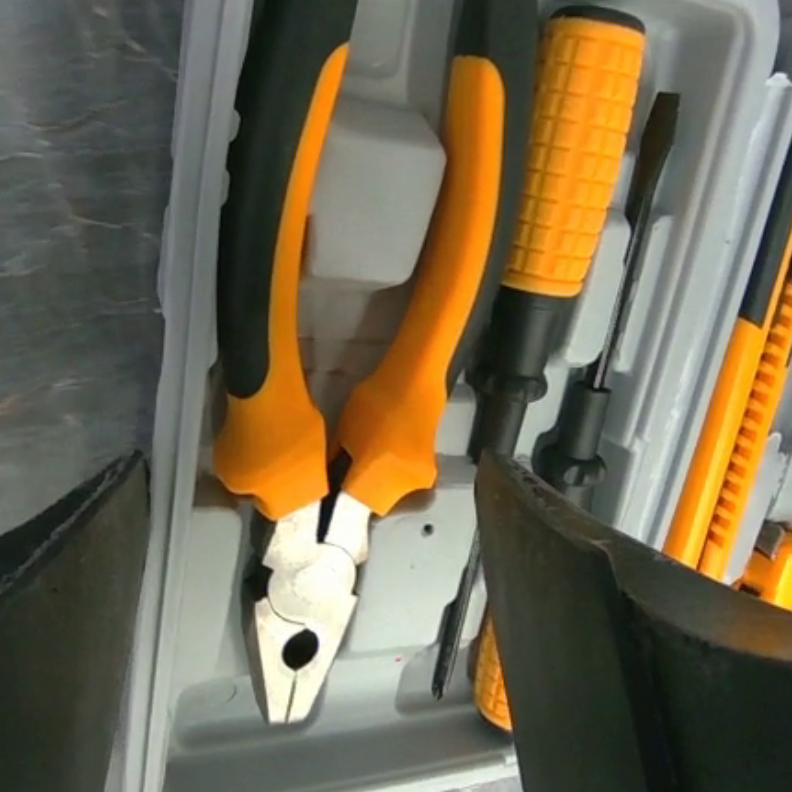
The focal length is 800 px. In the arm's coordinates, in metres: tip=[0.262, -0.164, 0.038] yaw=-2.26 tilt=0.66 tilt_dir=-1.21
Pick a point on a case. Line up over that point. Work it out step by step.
Case: at (390, 746)
Where the gripper would land: (313, 470)
Gap right in the image: about 0.027 m
Gap up in the image: about -0.089 m
Image right, in the arm's axes = (cos(yaw), sin(yaw)) = (cos(-2.26), sin(-2.26)) = (-0.636, -0.772)
Image up, in the arm's axes = (-sin(yaw), cos(yaw)) = (0.772, -0.636)
Move = gap right * image right + gap up * image up = 0.027 * (-0.636, -0.772) + (-0.089) * (0.772, -0.636) = (-0.086, 0.036) m
Target = tip + move = (0.262, -0.164) + (-0.086, 0.036) = (0.176, -0.128) m
Distance to move = sqrt((-0.086)^2 + 0.036^2) = 0.093 m
Lined up before the move (within 0.02 m)? 0.093 >= 0.02, so no
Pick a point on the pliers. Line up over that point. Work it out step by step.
Pliers: at (276, 463)
Where the gripper would land: (313, 470)
Gap right in the image: about -0.008 m
Gap up in the image: about 0.003 m
Image right, in the arm's axes = (cos(yaw), sin(yaw)) = (cos(-2.26), sin(-2.26)) = (-0.636, -0.772)
Image up, in the arm's axes = (-sin(yaw), cos(yaw)) = (0.772, -0.636)
Move = gap right * image right + gap up * image up = -0.008 * (-0.636, -0.772) + 0.003 * (0.772, -0.636) = (0.007, 0.004) m
Target = tip + move = (0.262, -0.164) + (0.007, 0.004) = (0.269, -0.160) m
Distance to move = sqrt(0.007^2 + 0.004^2) = 0.008 m
Lined up before the move (within 0.02 m)? 0.008 < 0.02, so yes
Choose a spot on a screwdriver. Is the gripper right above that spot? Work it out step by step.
Screwdriver: at (590, 45)
Where the gripper would land: (313, 470)
Gap right in the image: about 0.058 m
Gap up in the image: about 0.076 m
Image right, in the arm's axes = (cos(yaw), sin(yaw)) = (cos(-2.26), sin(-2.26)) = (-0.636, -0.772)
Image up, in the arm's axes = (-sin(yaw), cos(yaw)) = (0.772, -0.636)
Move = gap right * image right + gap up * image up = 0.058 * (-0.636, -0.772) + 0.076 * (0.772, -0.636) = (0.022, -0.093) m
Target = tip + move = (0.262, -0.164) + (0.022, -0.093) = (0.284, -0.257) m
Distance to move = sqrt(0.022^2 + (-0.093)^2) = 0.096 m
Lined up (within 0.02 m)? 0.096 >= 0.02, so no
